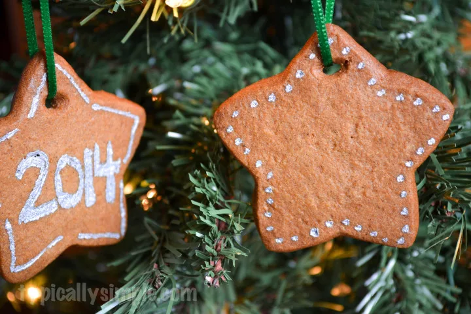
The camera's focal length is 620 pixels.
[request] How much distance separates the camera from pixel (36, 140)?
[reply] Estimated at 196 mm.
[request] Compare pixel (74, 21) with pixel (381, 109): which one is closer to the camera?
[reply] pixel (381, 109)
[request] Tell me the distance between the camera and the star ornament with dots at pixel (334, 148).
[reply] Somewhere near 197 mm.
[request] Estimate how far from the lens pixel (436, 97) is.
[reply] About 192 mm.
